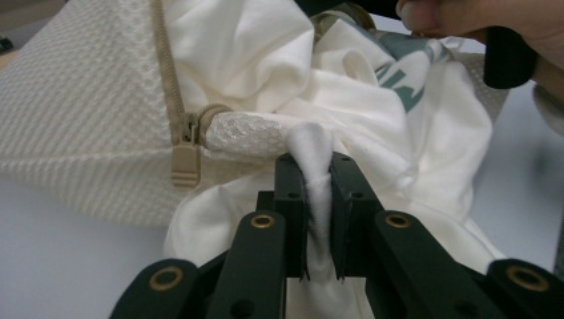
[request] How far off is point (341,193) from whoever took this picture? Answer in millimeters. A rough figure will do.
[reply] 80
[request] What's the distance from my viewpoint to point (244,76)? Answer in millimeters. A rough figure will do.
[reply] 124
[request] I'm checking: point (169,150) further than 200 millimeters from the camera? Reply YES or NO.
[reply] NO.
[request] ok so point (326,285) and point (487,180), which one is further away from the camera in this shot
[reply] point (487,180)
[request] how much further is point (160,190) than point (265,213) from the cam
Answer in millimeters. A rough figure will do.
[reply] 48
[request] What is the true 3D distance from point (169,150) to point (160,190)? Answer in millimeters. A rough figure will do.
[reply] 21
[request] Taking depth into account, what's the distance between point (326,285) and point (265,213)? Answer in millimeters. A rough figure will do.
[reply] 30
